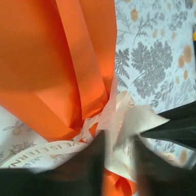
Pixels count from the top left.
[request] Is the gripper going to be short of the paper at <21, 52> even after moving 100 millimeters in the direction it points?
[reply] No.
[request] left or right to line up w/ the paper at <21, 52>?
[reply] left
